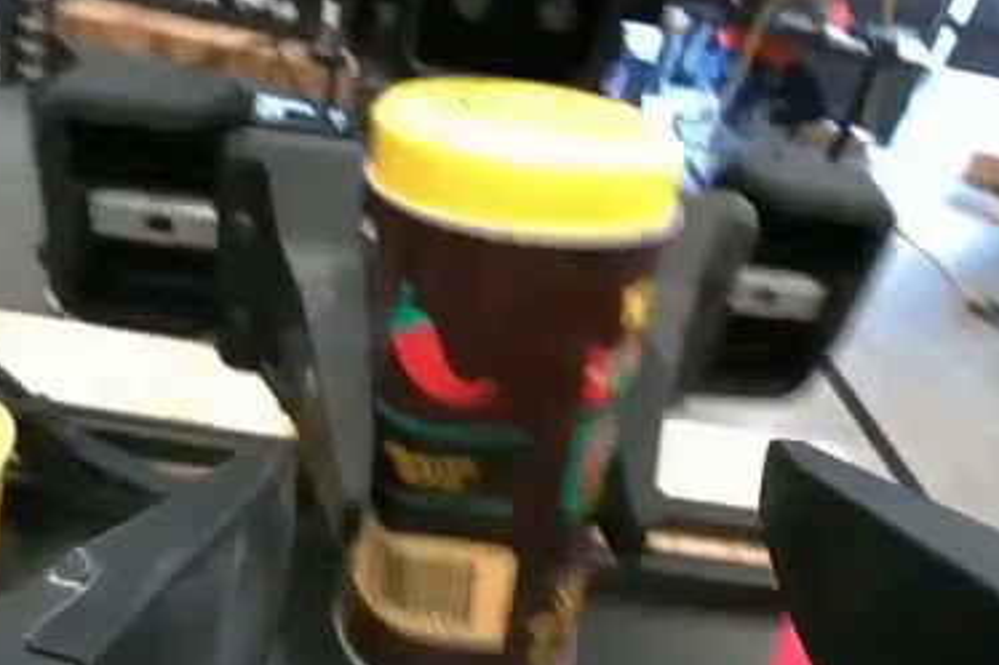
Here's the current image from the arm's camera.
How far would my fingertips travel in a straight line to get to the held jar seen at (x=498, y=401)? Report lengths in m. 0.021 m, roughly.
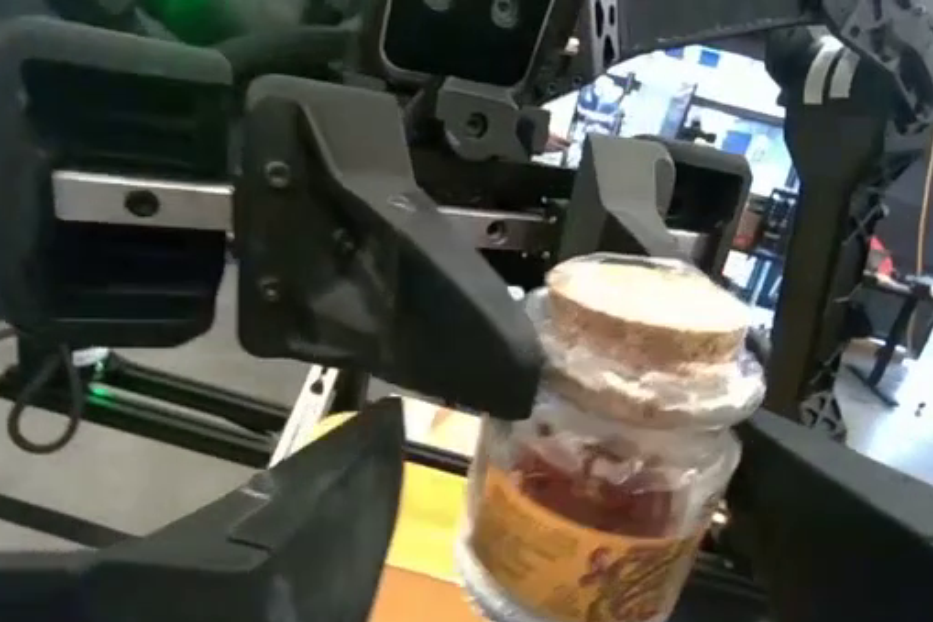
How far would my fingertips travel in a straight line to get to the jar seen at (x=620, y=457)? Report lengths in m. 0.030 m, roughly.
